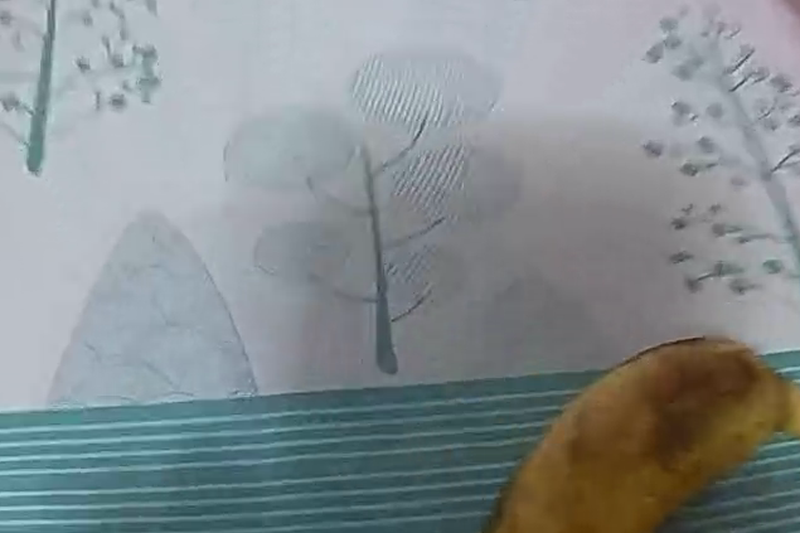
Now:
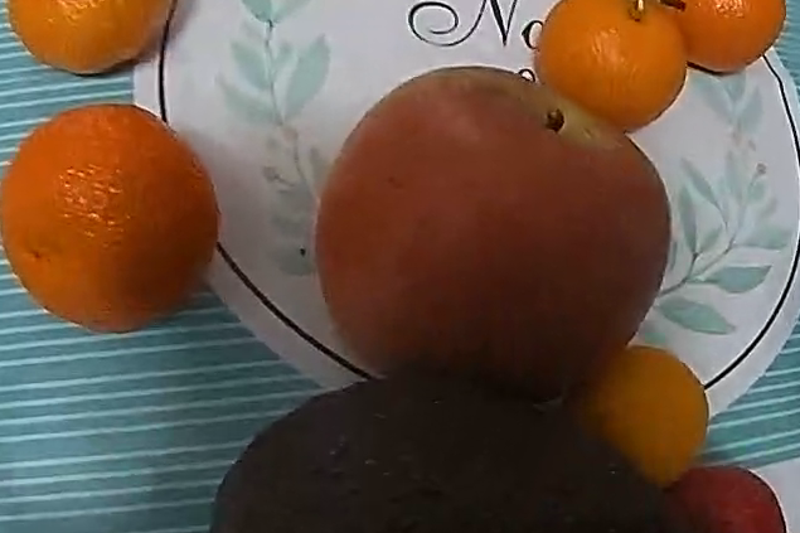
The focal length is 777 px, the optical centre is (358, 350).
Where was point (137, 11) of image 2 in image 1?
out of view
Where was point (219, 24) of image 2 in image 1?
out of view
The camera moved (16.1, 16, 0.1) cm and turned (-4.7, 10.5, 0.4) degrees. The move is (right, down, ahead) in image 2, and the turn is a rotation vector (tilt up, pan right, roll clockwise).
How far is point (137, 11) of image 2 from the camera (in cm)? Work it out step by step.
In image 1: out of view, so can't triangulate
Depth by eye ≈ 16.3 cm
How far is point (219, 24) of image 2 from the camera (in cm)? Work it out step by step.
In image 1: out of view, so can't triangulate
Depth by eye ≈ 19.1 cm
